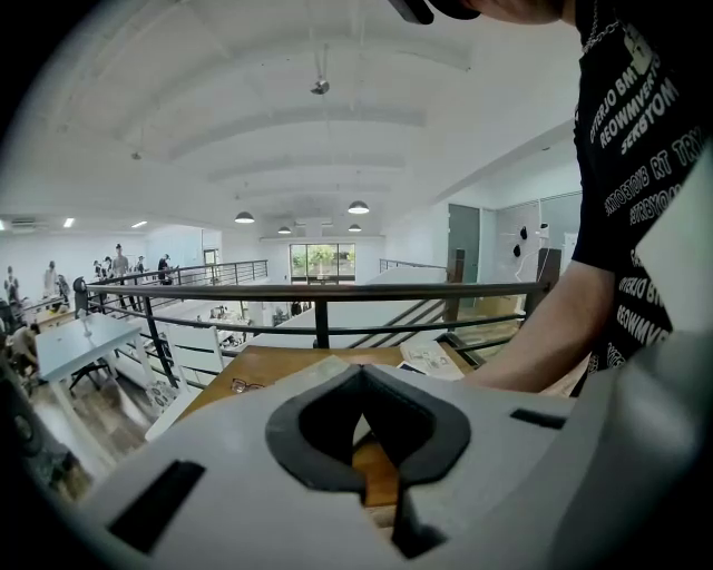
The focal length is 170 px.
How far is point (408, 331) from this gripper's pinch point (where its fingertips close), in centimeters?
82.1

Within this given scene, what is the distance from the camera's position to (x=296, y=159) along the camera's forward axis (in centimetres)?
344.7

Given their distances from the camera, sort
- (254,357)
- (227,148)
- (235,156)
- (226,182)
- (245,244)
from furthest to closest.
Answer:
(245,244)
(226,182)
(235,156)
(227,148)
(254,357)

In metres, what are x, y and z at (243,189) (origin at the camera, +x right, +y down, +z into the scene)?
(-3.611, -3.017, 4.411)

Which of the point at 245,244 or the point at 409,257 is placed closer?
the point at 409,257

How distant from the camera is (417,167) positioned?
10.000 feet

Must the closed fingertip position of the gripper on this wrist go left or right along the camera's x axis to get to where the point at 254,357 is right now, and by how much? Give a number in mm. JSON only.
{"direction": "left", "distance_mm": 459}

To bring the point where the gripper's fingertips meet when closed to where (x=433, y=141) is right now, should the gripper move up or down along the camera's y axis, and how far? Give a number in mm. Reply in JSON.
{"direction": "up", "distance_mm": 2483}

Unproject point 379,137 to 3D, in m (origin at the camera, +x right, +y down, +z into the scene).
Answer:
(0.471, -3.007, 2.810)

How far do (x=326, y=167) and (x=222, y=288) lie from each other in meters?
4.38

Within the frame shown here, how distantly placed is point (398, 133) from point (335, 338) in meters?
3.94

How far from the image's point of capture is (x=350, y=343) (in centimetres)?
237.0

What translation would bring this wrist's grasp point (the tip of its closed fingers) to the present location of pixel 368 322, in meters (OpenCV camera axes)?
(0.163, 0.503, 2.284)

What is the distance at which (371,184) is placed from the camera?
480.4 centimetres

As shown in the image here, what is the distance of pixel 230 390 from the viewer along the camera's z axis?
0.44 meters

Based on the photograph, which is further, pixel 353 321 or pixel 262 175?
pixel 262 175

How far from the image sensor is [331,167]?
12.719ft

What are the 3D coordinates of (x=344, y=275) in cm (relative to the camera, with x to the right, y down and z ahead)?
(-44.4, -31.8, 646.6)

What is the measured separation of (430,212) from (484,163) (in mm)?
1883

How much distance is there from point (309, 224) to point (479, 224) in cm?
525.7

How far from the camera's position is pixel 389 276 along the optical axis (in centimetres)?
239.7

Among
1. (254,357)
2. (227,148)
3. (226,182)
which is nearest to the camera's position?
(254,357)

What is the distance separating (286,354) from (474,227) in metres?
4.27

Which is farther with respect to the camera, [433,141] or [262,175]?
[262,175]

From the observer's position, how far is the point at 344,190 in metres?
5.21

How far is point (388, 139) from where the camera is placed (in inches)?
112.42

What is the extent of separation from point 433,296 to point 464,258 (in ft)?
6.14
